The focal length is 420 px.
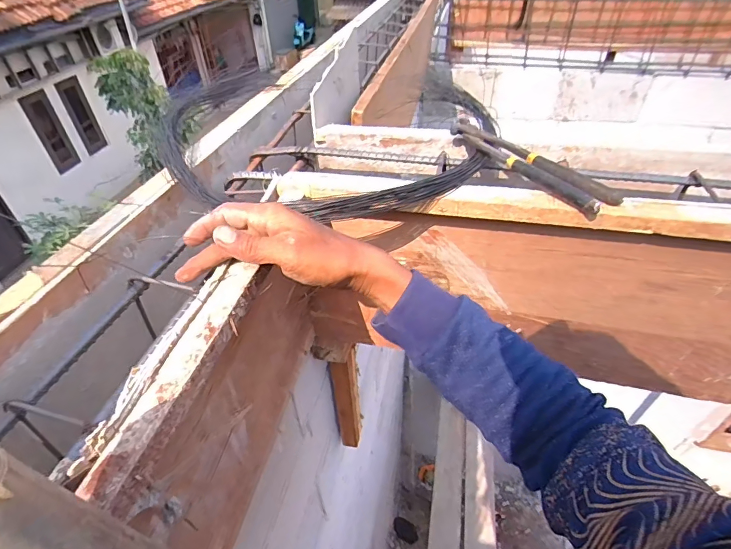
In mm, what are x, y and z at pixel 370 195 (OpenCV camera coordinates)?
(5, -78, 410)

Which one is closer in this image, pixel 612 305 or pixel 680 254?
pixel 680 254

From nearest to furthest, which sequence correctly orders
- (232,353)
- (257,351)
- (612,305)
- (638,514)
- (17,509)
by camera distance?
(17,509)
(638,514)
(232,353)
(257,351)
(612,305)

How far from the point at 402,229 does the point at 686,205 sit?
11.40 inches

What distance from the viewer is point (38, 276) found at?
0.36 m

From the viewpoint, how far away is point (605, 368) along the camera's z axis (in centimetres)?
58.6

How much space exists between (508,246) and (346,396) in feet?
1.64

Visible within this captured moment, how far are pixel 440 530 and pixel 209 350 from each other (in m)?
2.01

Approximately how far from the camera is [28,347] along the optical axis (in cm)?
33.3

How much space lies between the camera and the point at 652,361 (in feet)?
1.85

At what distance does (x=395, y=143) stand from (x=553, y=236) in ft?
0.80

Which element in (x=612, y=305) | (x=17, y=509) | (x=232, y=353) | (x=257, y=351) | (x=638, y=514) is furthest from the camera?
(x=612, y=305)

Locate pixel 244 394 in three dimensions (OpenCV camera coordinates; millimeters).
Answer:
(-130, 128, 445)

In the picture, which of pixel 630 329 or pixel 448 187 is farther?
pixel 630 329

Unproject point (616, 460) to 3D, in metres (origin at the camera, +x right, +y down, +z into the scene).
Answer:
(0.171, 0.127, 0.282)

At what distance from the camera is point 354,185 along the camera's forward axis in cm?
46.9

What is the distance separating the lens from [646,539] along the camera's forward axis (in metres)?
0.24

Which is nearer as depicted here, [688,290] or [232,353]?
[232,353]

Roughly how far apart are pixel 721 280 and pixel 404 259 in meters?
0.36

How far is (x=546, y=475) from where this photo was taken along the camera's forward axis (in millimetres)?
327

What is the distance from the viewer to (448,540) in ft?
6.17

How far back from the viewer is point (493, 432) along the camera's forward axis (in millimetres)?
354

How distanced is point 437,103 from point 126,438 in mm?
1675
